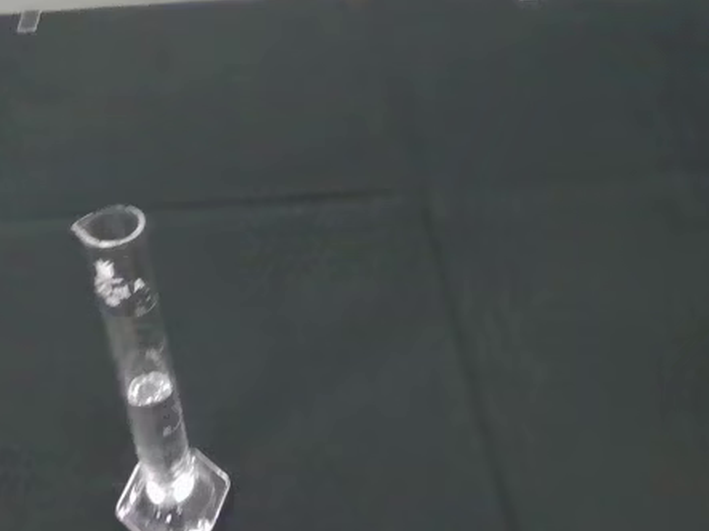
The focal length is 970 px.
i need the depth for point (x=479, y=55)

91.8 cm

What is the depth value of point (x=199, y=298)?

67.1 cm

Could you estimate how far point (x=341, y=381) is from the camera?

61.3 cm

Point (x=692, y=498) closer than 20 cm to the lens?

no

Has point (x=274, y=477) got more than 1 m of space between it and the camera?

no

